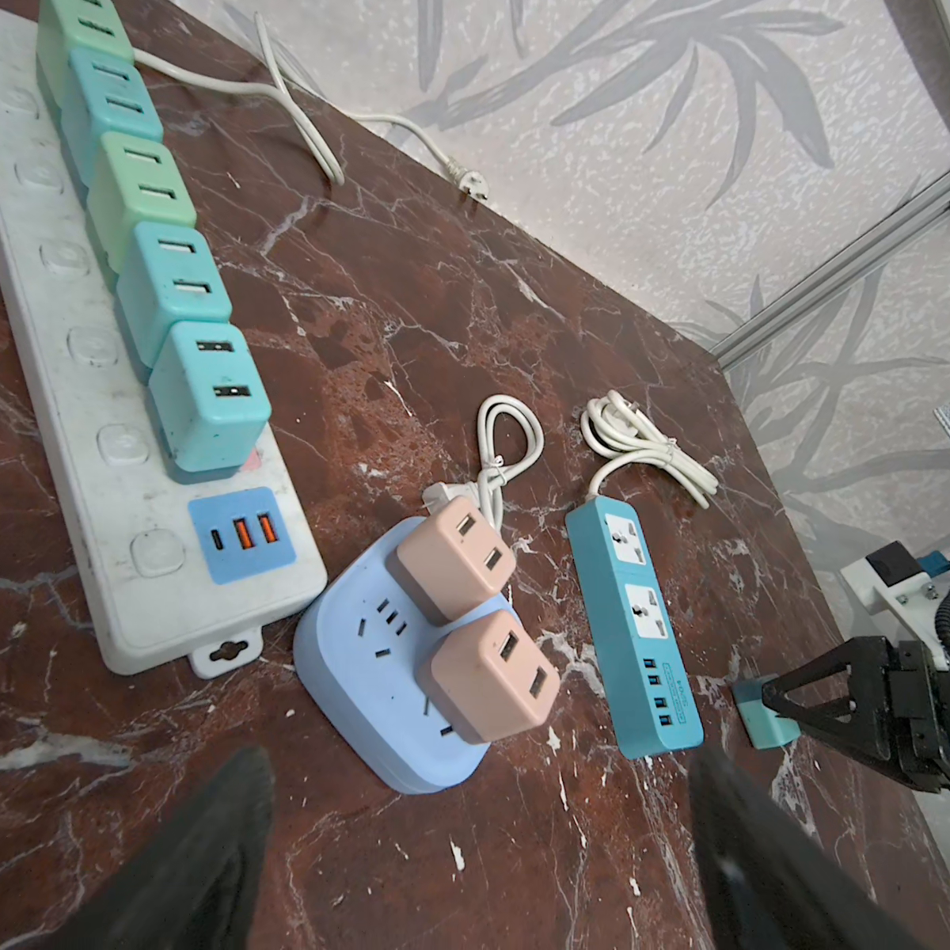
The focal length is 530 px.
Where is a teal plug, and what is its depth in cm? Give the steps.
Position in the image: (210, 404)
Opposite edges: (155, 411), (260, 378)
Apparent span = √((260 − 155)² + (411 − 378)²) = 110 px
Actual span ≈ 4.1 cm
Distance from the camera = focal length × actual span / apparent span = 530 × 4.1 / 110 = 19.8 cm
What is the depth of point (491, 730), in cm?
21.8
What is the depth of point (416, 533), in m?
0.232
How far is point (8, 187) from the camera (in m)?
0.220
